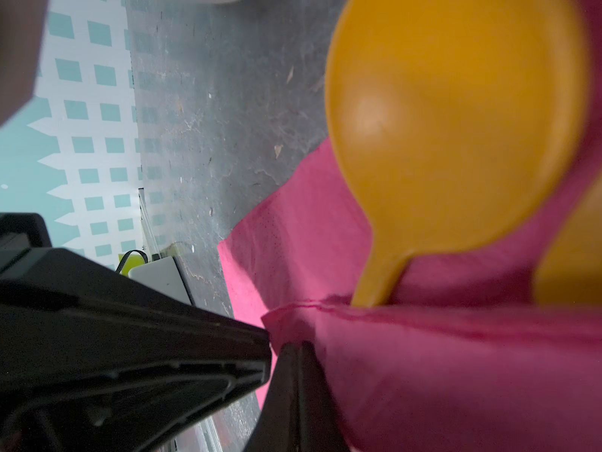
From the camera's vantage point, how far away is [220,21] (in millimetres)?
117

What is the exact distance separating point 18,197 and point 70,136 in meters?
0.143

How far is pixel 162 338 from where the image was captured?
0.074 m

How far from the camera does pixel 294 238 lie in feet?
0.301

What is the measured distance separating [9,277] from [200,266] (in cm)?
15.2

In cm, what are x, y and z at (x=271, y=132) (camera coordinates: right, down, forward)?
(-1.1, -3.4, 9.6)

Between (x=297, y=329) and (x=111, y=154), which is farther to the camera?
(x=111, y=154)

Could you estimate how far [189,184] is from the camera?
20.7 centimetres

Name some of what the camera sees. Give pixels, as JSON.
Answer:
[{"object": "spoon bowl", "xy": [451, 117]}]

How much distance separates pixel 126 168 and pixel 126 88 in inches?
6.01

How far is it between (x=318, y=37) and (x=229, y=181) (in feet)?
0.280

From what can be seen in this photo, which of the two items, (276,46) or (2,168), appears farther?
(2,168)

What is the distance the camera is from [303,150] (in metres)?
0.083

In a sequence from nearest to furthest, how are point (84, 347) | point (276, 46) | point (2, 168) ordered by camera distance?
point (84, 347), point (276, 46), point (2, 168)

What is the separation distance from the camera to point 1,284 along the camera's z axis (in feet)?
0.214

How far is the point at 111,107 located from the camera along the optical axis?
1.547 ft

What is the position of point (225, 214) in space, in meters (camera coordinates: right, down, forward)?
(-0.046, -0.006, 0.151)

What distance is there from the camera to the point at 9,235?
0.304 feet
